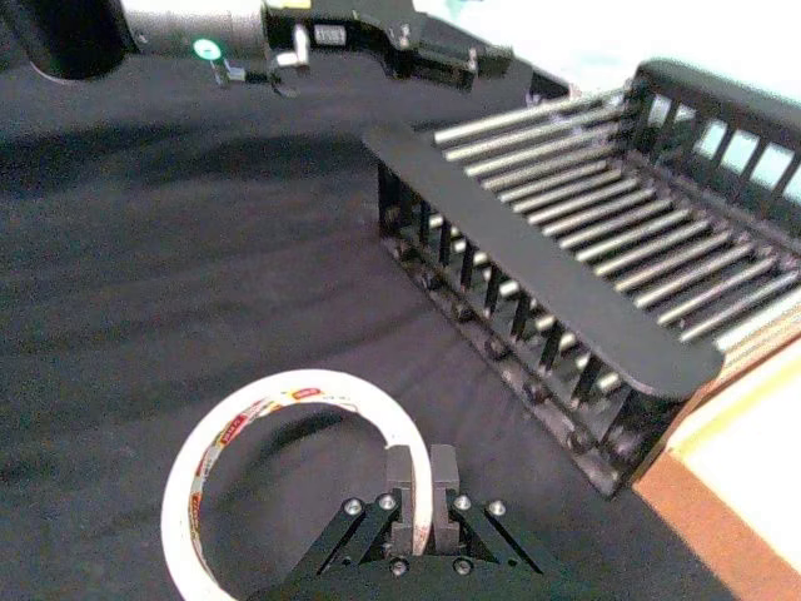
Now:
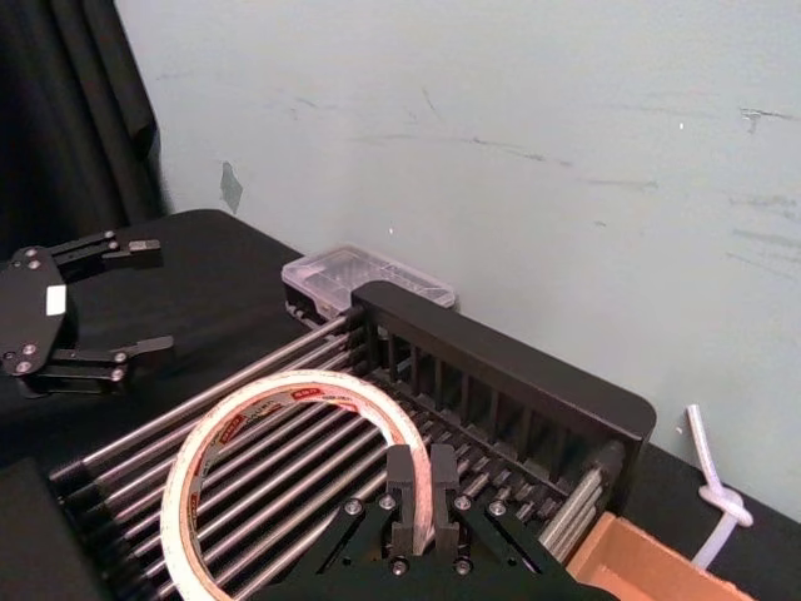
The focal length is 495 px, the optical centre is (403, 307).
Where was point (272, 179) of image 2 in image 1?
out of view
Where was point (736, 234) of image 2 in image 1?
out of view
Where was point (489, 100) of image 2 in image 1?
out of view
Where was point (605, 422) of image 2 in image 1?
out of view
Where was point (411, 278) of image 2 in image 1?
hidden
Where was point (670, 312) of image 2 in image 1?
out of view
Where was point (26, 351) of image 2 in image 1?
[404, 29]
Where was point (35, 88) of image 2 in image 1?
out of view
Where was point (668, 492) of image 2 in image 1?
out of view
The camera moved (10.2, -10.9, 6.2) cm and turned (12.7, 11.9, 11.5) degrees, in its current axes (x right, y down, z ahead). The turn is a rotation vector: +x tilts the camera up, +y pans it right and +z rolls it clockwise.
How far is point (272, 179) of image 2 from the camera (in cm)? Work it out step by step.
In image 1: out of view, so can't triangulate
Estimated depth ≈ 63.4 cm
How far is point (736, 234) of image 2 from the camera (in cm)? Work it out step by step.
In image 1: out of view, so can't triangulate
Estimated depth ≈ 26.8 cm
